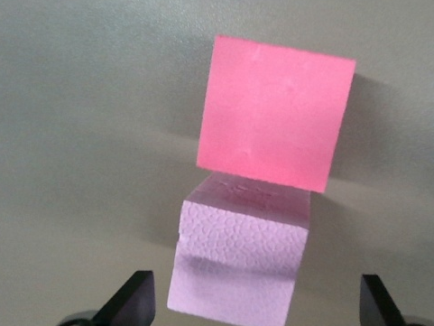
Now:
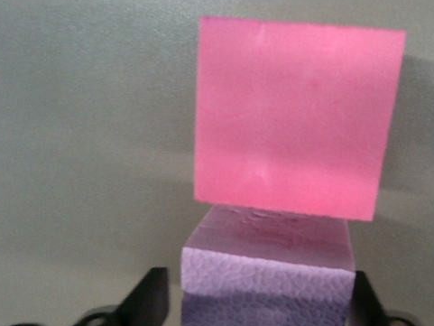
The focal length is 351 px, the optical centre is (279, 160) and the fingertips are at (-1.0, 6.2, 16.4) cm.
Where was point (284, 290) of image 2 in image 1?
[255, 239]
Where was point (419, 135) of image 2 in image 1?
[372, 140]
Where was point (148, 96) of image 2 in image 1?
[162, 88]
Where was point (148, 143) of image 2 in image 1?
[157, 125]
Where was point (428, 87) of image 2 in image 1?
[382, 103]
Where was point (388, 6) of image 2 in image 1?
[356, 39]
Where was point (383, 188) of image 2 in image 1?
[340, 178]
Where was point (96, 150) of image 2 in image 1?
[113, 127]
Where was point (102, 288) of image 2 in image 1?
[101, 245]
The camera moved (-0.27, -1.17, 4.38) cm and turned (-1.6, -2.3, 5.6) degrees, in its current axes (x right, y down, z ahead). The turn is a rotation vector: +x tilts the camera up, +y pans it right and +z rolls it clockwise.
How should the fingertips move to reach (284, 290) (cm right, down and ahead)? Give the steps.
Match in image 1: (255, 239)
Lens distortion: small
Without the rotation = (255, 239) rotated by (1.6, 2.3, -5.6) degrees = (276, 230)
Shift in y = 230 − 290 = -60 px
Pixels from centre = 230 − 160 = 70 px
Depth = (focal length × move down − pixels from centre × move ahead) ÷ shift = (351 × (-1.17) − 70 × 4.38) ÷ (-60) = (-410.67 − 306.6) ÷ (-60) = -717.27 ÷ (-60) = 12.0 cm
Right of the camera = (x − centre x) × depth ÷ focal length = (284 − 279) × 12.0 ÷ 351 = 0.2 cm
Down from the camera = (y − centre y) × depth ÷ focal length = (290 − 160) × 12.0 ÷ 351 = 4.4 cm
Offset = (right, down, depth) − fingertips = (0.2, 4.4, 12.0) − (-1.0, 6.2, 16.4) = (1.2, -1.8, -4.4) cm
Would the fingertips close on that exact spot? no
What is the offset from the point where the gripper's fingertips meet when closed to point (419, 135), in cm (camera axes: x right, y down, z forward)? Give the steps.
Match in image 1: (372, 140)
Lens distortion: small
Without the rotation = (372, 140) rotated by (1.6, 2.3, -5.6) degrees = (385, 120)
Shift in x = 385 − 419 = -34 px
Pixels from centre = 385 − 279 = 106 px
Depth = (focal length × move right − pixels from centre × move ahead) ÷ shift = (351 × (-0.27) − 106 × 4.38) ÷ (-34) = (-94.77 − 464.28) ÷ (-34) = -559.05 ÷ (-34) = 16.4 cm
Right of the camera = (x − centre x) × depth ÷ focal length = (419 − 279) × 16.4 ÷ 351 = 6.5 cm
Down from the camera = (y − centre y) × depth ÷ focal length = (135 − 160) × 16.4 ÷ 351 = -1.2 cm
Offset = (right, down, depth) − fingertips = (6.5, -1.2, 16.4) − (-1.0, 6.2, 16.4) = (7.5, -7.4, 0.0) cm
Would the fingertips close on that exact spot? no
